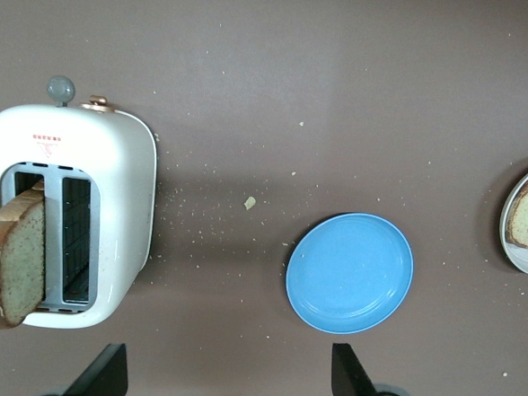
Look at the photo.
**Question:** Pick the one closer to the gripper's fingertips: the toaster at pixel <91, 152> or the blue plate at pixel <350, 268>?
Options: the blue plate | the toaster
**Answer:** the toaster

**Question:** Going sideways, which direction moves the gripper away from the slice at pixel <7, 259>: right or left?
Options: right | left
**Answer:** right

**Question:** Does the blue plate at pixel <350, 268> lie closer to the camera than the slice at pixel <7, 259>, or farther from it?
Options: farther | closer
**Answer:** farther

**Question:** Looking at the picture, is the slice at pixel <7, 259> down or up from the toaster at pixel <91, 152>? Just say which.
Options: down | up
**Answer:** down

